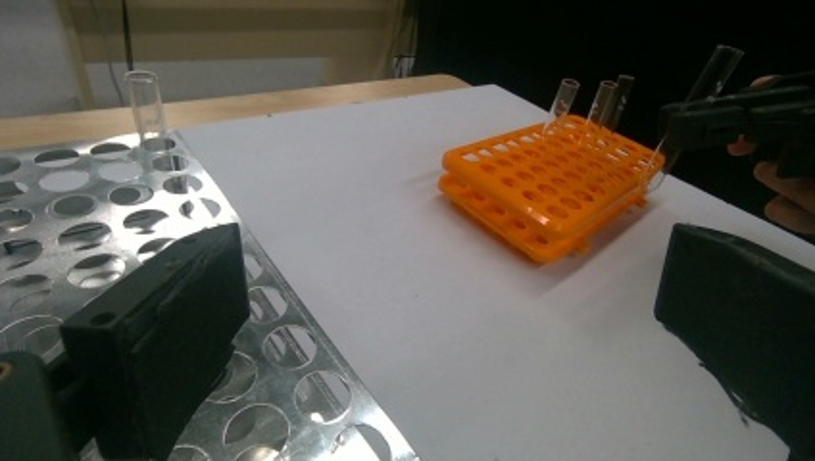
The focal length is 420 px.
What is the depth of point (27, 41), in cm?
212.7
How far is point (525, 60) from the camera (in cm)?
131.0
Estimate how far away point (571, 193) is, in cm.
34.4
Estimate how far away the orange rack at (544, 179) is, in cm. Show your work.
Physical size ≈ 14.2 cm
Opposite edges: (465, 146), (614, 215)
Apparent size = √((614 − 465)² + (215 − 146)²) = 164 px
Depth = focal length × physical size ÷ apparent size = 420 × 14.2 ÷ 164 = 36.4 cm
